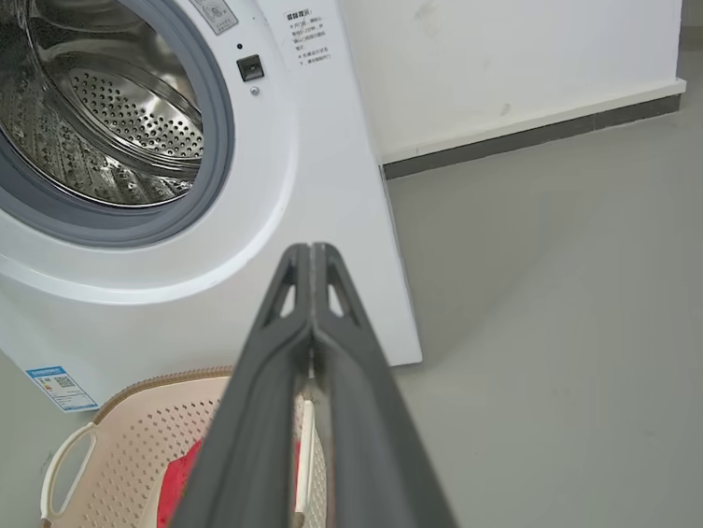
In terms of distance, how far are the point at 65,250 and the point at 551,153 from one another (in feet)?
3.28

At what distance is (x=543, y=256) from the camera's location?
84.7 centimetres

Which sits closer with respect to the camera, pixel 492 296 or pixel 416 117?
pixel 492 296

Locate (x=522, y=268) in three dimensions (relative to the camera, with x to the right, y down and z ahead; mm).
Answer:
(291, 6, 833)

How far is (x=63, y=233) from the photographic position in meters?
0.55

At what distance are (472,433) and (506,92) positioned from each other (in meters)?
0.75

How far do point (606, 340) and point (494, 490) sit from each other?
0.896 ft

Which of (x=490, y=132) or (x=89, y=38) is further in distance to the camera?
(x=490, y=132)

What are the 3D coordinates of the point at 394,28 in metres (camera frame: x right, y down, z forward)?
(0.088, -0.489, 0.939)

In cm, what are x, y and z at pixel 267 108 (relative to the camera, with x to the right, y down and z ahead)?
(-8.7, -16.0, 46.0)

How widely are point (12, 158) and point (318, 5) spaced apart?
43.7cm

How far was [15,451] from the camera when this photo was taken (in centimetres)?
76.7

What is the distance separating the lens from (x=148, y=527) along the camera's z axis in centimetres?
59.2

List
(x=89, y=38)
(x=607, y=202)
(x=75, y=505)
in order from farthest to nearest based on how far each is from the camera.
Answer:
1. (x=607, y=202)
2. (x=89, y=38)
3. (x=75, y=505)

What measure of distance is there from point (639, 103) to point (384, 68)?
0.58 meters

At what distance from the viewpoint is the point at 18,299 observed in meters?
0.59

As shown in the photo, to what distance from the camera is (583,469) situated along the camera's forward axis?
1.864 feet

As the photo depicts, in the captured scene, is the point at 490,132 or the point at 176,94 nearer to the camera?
the point at 176,94

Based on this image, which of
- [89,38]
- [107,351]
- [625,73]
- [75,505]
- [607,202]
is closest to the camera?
[75,505]

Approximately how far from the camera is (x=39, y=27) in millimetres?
727

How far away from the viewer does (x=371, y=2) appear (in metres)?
0.91

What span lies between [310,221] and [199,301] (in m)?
0.20

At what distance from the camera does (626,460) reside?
0.57 m
